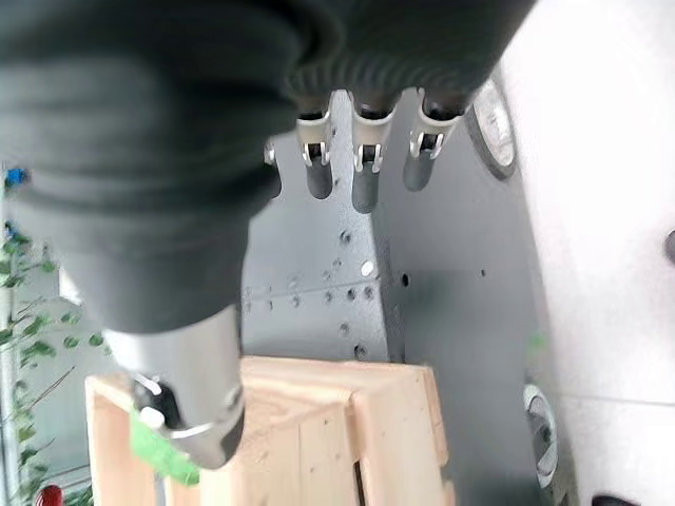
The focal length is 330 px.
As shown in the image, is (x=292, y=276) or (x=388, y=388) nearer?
(x=388, y=388)

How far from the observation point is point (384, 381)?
0.737ft

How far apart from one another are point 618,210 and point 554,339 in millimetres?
252

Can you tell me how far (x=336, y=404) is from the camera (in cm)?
19.5

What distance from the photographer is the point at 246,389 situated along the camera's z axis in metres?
0.26

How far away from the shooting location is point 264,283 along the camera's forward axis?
42.0 centimetres

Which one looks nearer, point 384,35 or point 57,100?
point 57,100

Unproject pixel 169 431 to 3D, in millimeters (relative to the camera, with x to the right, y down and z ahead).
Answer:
(-33, 35, 73)

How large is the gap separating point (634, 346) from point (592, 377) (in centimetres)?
8.6

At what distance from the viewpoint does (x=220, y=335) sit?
0.07m

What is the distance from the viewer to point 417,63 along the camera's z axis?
72mm

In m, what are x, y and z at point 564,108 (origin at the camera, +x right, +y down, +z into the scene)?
(0.454, -0.302, 0.623)

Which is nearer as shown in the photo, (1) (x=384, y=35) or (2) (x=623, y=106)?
(1) (x=384, y=35)

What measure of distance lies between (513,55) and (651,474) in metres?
0.81

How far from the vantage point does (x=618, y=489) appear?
0.56 metres

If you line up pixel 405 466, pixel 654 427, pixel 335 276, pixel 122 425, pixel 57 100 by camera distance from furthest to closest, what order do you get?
pixel 654 427 > pixel 122 425 > pixel 335 276 > pixel 405 466 > pixel 57 100

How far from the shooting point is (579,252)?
60.7 cm

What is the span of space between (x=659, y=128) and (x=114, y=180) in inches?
30.96

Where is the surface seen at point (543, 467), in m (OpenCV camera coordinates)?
(0.352, 0.314, 0.529)

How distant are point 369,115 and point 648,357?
68.9 centimetres

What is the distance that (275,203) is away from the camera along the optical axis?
408mm

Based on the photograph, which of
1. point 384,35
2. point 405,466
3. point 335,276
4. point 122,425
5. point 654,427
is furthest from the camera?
point 654,427

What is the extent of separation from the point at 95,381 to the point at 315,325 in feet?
0.86
